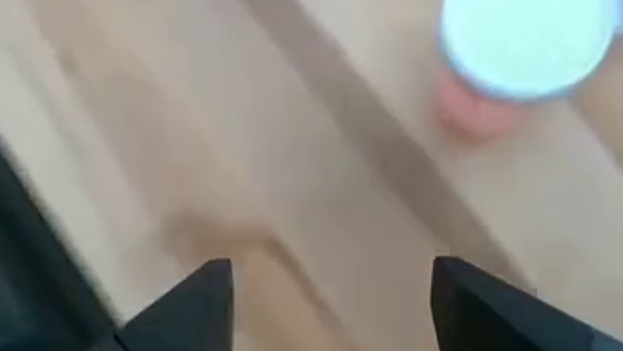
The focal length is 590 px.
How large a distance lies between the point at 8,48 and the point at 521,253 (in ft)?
0.517

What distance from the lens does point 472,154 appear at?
0.153 metres

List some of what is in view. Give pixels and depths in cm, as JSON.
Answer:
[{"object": "white-capped pink bottle", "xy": [527, 26], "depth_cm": 9.2}]

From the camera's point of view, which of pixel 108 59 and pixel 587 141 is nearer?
pixel 587 141

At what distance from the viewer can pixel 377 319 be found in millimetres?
153

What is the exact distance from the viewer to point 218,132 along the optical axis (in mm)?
163

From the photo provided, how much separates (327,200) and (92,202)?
68 millimetres

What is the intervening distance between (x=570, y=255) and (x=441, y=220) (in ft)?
0.105

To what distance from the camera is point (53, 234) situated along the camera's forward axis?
0.552ft

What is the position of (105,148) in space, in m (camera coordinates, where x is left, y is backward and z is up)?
(0.059, -0.168, 0.008)

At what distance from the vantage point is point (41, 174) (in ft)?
0.559

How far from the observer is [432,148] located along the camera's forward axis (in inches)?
6.08

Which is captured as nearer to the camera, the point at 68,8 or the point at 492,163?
the point at 492,163

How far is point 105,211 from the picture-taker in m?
0.167

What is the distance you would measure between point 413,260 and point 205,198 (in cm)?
5.8

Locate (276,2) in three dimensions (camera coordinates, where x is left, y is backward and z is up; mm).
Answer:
(10, -164, 48)

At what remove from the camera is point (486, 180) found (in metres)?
0.152
